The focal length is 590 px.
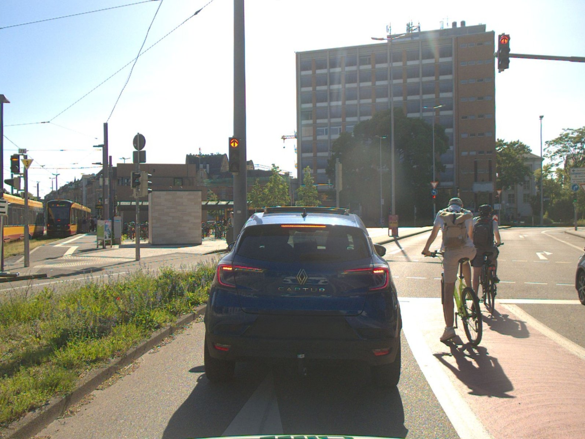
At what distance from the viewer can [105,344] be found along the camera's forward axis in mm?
6191

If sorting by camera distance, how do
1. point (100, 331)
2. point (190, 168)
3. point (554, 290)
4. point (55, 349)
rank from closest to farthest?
point (55, 349)
point (100, 331)
point (554, 290)
point (190, 168)

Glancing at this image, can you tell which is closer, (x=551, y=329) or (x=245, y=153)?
(x=551, y=329)

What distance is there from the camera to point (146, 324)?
7.26 metres

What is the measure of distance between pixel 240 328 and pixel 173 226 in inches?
1091

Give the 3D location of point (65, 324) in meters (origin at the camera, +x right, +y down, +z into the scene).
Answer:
(-2.67, 1.17, 6.89)

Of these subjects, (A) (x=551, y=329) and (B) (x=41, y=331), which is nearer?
(B) (x=41, y=331)

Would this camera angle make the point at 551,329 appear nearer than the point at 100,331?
No

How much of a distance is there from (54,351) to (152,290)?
11.2 ft

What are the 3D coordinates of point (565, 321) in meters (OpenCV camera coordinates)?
(4.10, 1.46, 9.03)

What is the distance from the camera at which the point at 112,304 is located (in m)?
8.24

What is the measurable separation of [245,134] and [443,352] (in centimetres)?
864

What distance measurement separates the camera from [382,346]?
4922mm

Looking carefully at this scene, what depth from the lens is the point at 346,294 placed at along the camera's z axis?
495 centimetres

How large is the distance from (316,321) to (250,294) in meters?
0.61

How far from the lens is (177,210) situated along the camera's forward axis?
32124 mm

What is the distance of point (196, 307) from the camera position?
29.8ft

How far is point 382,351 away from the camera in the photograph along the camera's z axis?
500cm

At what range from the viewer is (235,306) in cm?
500

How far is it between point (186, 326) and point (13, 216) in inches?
382

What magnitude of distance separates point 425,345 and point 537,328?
2.16 m

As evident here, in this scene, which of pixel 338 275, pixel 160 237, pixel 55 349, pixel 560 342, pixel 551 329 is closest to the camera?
pixel 338 275

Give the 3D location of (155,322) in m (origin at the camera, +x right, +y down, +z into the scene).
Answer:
(-1.74, 1.24, 7.46)
